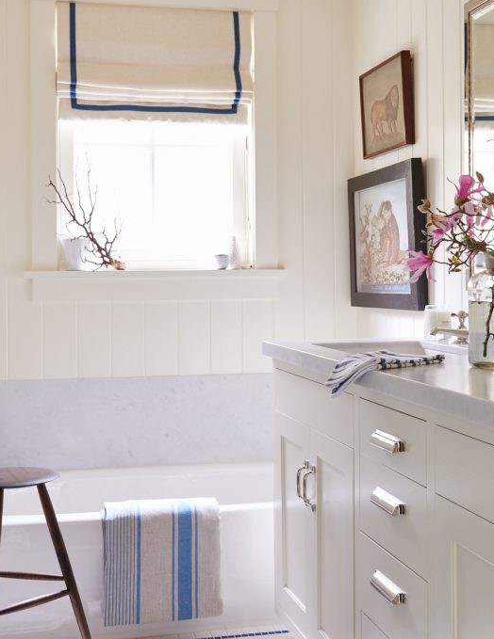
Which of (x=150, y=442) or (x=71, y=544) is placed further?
(x=150, y=442)

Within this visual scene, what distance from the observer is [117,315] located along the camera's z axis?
11.0 ft

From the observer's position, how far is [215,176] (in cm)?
350

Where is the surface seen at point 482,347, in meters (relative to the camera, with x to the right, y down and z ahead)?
(0.50, 0.06, 1.85)

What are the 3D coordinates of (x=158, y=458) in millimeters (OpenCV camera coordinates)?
(-348, 550, 3405)

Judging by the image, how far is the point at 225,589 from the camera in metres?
2.84

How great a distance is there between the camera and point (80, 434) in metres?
3.33

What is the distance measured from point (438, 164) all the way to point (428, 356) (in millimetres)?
1075

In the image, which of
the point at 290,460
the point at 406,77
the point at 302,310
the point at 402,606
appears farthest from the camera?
the point at 302,310

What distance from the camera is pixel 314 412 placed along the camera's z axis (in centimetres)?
223

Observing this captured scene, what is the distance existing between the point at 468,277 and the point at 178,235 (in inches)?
51.0

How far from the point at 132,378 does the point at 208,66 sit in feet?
4.18

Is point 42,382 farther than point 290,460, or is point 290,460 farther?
point 42,382

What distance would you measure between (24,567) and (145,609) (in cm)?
40

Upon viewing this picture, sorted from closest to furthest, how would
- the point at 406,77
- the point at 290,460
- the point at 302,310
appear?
the point at 290,460 < the point at 406,77 < the point at 302,310

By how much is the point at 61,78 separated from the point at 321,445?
1.87m

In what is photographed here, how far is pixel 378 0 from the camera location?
326 centimetres

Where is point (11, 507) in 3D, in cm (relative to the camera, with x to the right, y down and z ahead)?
(-86, 69, 314)

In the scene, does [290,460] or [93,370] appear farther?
[93,370]

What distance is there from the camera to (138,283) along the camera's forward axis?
131 inches

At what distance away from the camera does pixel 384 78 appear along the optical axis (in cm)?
315

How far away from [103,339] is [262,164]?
3.09ft

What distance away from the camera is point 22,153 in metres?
3.26
